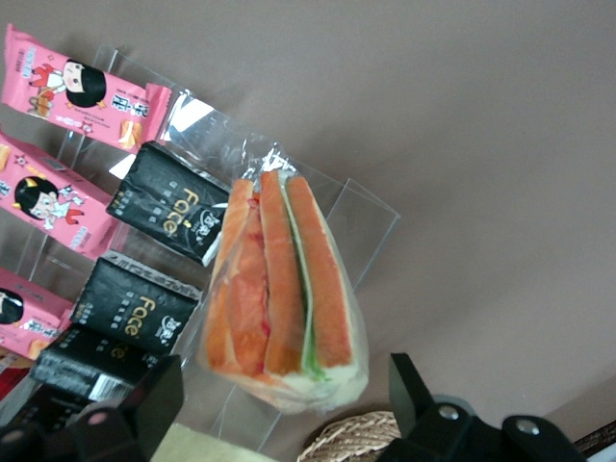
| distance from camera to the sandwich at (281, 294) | 14 centimeters |
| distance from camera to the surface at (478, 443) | 9 centimeters |
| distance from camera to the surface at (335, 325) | 12 centimeters |
